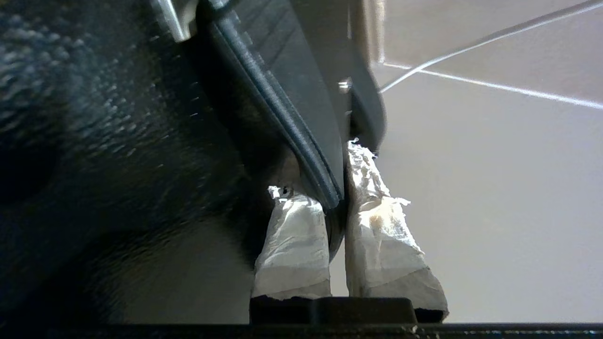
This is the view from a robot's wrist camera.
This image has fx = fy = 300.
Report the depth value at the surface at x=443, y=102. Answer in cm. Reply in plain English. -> I'd say 46 cm.
